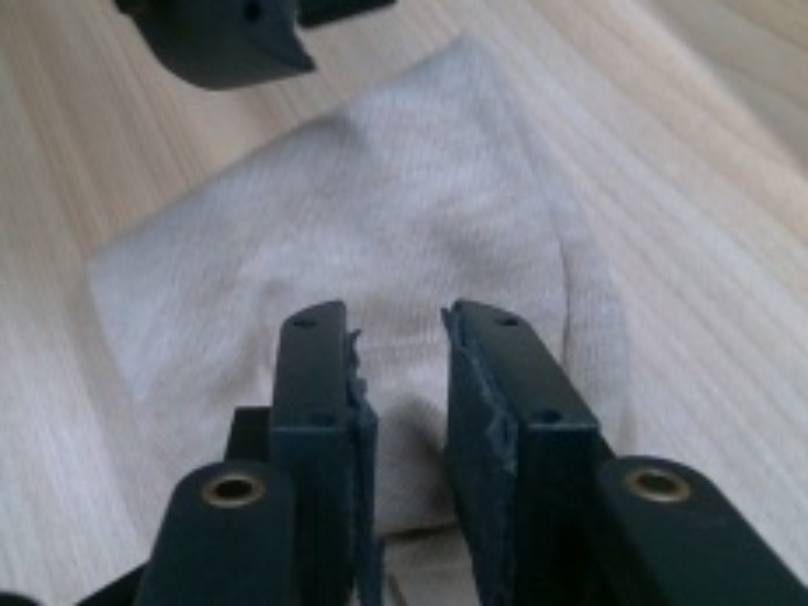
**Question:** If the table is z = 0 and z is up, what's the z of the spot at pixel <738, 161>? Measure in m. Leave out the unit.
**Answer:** 0.000

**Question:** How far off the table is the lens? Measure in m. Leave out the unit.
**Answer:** 0.141

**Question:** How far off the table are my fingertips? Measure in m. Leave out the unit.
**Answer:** 0.037

